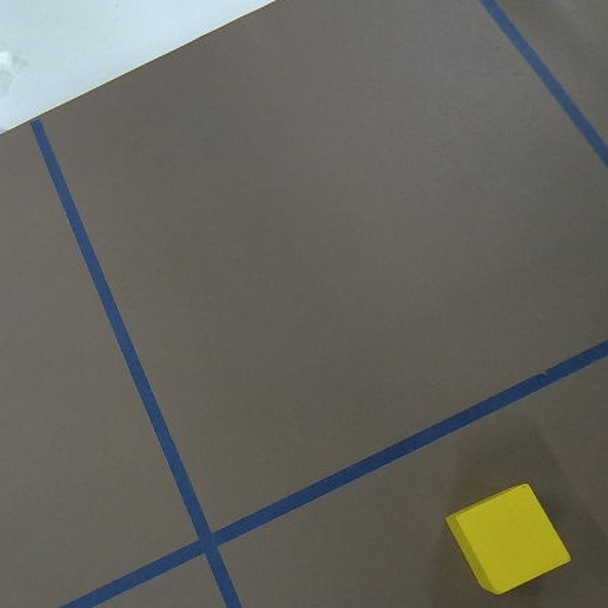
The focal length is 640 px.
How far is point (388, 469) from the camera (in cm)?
46.0
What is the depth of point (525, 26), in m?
0.540
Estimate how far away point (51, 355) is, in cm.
52.0
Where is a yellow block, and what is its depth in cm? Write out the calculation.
Pixel: (508, 538)
Edge pixels: (468, 559), (548, 519)
Size in the image = √((548 - 468)² + (559 - 519)²) = 89 px
Real size ≈ 5.4 cm
Depth = focal length · real size / size in the image = 640 · 5.4 / 89 = 38.8 cm
